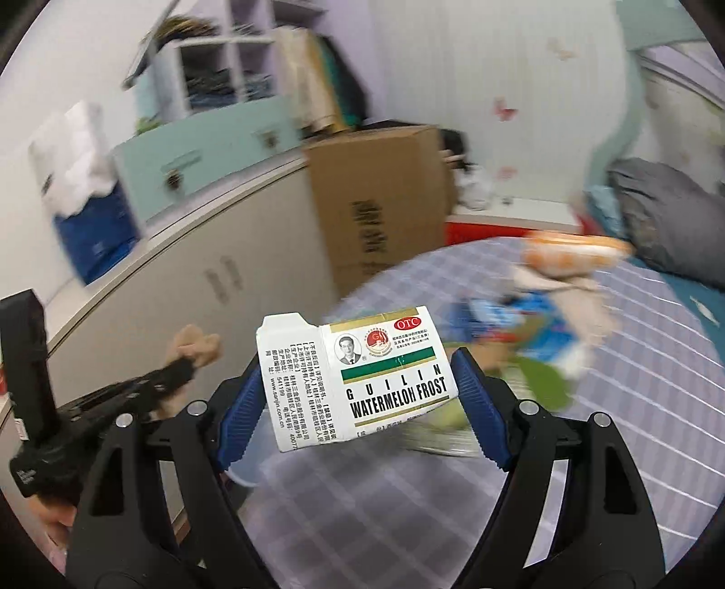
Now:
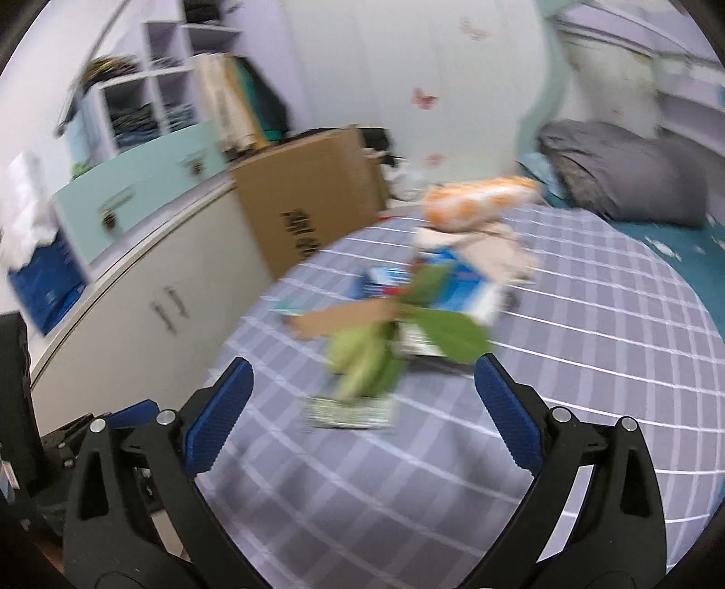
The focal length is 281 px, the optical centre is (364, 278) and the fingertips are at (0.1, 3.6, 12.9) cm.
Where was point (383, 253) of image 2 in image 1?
[469, 277]
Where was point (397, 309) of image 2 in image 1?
[503, 354]
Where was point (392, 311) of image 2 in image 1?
[499, 355]
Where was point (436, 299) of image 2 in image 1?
[531, 345]
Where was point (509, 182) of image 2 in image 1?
[605, 243]
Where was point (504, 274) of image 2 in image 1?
[590, 333]
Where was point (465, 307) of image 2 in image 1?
[556, 358]
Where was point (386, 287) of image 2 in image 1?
[491, 329]
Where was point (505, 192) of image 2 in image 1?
[603, 253]
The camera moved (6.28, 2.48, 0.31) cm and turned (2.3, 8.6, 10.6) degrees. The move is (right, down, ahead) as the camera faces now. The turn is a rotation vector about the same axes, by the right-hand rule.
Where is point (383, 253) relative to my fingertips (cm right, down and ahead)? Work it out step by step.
Match in image 1: (469, 277)
Lens distortion: too large to triangulate
Depth by eye ≈ 36.6 cm
Right of the camera = (x - centre x) × depth / focal length = (383 - 364) × 36.6 / 281 = 2.5 cm
Down from the camera = (y - centre y) × depth / focal length = (253 - 278) × 36.6 / 281 = -3.3 cm
Offset = (right, down, depth) - fingertips = (2.5, -3.3, 36.6) - (0.1, 3.6, 12.9) = (2.4, -6.9, 23.7) cm
Between the fingers? no
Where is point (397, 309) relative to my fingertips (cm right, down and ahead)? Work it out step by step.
Match in image 1: (503, 354)
Lens distortion: too large to triangulate
Depth by eye ≈ 19.2 cm
Right of the camera = (x - centre x) × depth / focal length = (397 - 364) × 19.2 / 281 = 2.3 cm
Down from the camera = (y - centre y) × depth / focal length = (309 - 278) × 19.2 / 281 = 2.1 cm
Offset = (right, down, depth) - fingertips = (2.3, 2.1, 19.2) - (0.1, 3.6, 12.9) = (2.2, -1.5, 6.3) cm
Between the fingers? no
